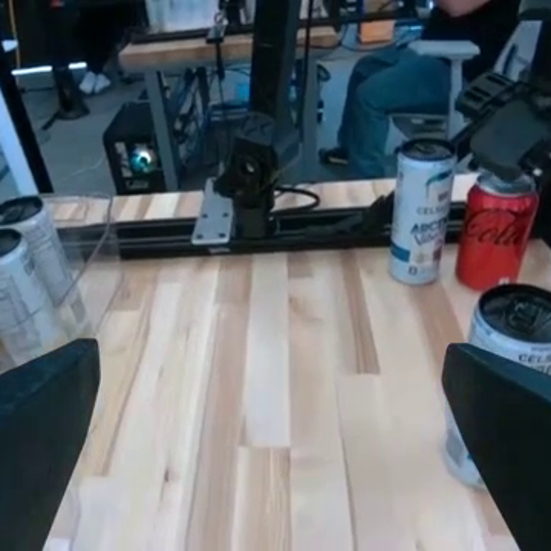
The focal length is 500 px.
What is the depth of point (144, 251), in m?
0.678
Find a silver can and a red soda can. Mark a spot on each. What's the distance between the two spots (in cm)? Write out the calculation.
Silver can: at (427, 155), depth ≈ 49.7 cm
Red soda can: at (502, 201), depth ≈ 49.3 cm
Gap in the image plane ≈ 8.7 cm
Depth gap = 49.7 − 49.3 = 0.4 cm
Total distance = √(gap in the image plane² + depth gap²) = √(8.7² + 0.4²) = 8.7 cm
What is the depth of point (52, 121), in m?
3.791
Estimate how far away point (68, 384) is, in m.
0.090
